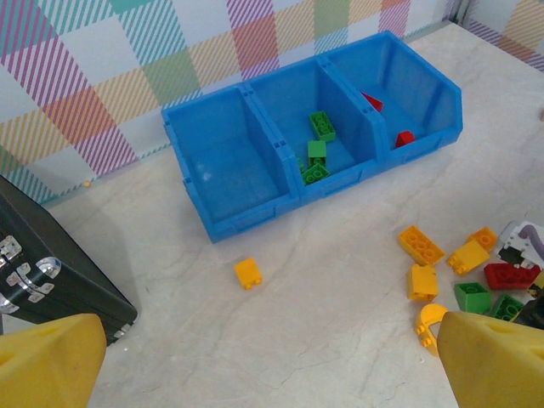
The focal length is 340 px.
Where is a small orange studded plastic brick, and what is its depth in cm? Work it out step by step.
Position in the image: (426, 252)
Opposite edges: (404, 231), (436, 263)
Size in the image = sqrt((436 - 404)^2 + (263 - 231)^2) = 45 px
Real size ≈ 6.3 cm
Depth = focal length * real size / size in the image = 340 * 6.3 / 45 = 47.6 cm
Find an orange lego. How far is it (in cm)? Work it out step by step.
Position in the image: (248, 274)
Opposite edges: (242, 261), (253, 284)
Size in the image = sqrt((253 - 242)^2 + (284 - 261)^2) = 25 px
Real size ≈ 3.7 cm
Depth = focal length * real size / size in the image = 340 * 3.7 / 25 = 50.3 cm
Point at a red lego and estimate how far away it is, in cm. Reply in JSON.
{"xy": [503, 276], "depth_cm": 45.8}
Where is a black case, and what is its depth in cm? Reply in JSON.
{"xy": [49, 280], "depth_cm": 32.2}
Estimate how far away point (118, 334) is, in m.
0.463
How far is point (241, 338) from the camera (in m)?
0.468
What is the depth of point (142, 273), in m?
0.539
